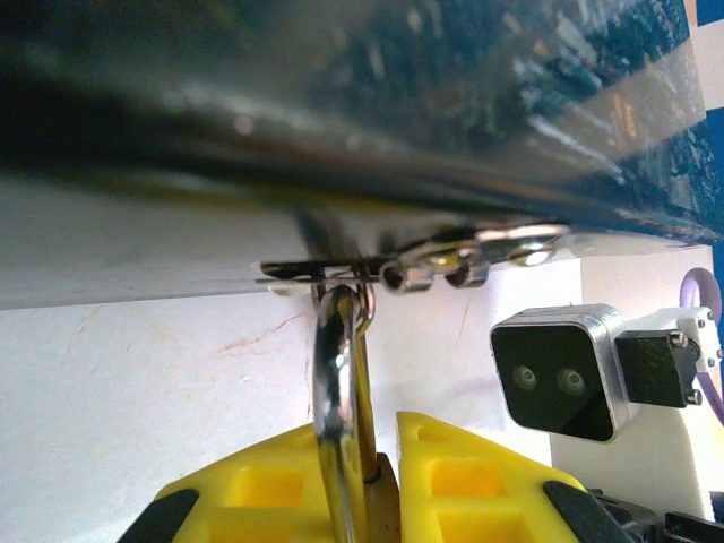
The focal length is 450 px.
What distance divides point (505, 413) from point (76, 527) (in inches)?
10.73

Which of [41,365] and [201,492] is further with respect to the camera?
[41,365]

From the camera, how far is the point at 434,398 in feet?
0.78

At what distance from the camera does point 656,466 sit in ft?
0.51

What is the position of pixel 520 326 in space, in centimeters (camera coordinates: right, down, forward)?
(5.7, 2.0, 16.0)

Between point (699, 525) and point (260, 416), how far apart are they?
145 mm

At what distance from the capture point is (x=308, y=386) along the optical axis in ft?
0.54

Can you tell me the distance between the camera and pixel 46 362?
10.1 cm

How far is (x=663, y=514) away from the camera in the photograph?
15.4 cm

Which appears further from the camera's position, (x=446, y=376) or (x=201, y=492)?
(x=446, y=376)

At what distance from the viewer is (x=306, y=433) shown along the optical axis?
0.08m

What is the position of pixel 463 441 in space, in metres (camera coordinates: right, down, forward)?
(0.017, 0.029, 0.076)

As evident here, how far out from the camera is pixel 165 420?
12.2 cm

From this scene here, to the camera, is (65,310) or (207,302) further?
(207,302)

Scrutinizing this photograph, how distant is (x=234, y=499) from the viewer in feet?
0.21

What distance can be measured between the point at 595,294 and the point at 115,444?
23.75 inches

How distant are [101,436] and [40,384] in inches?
0.78
